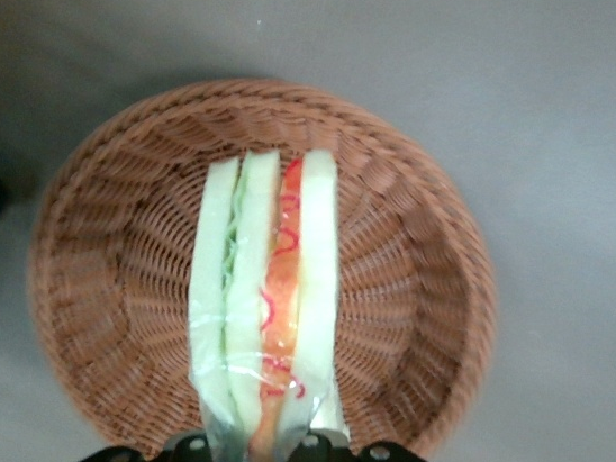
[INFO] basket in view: Yes
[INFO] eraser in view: No
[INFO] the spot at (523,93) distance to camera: 26 centimeters
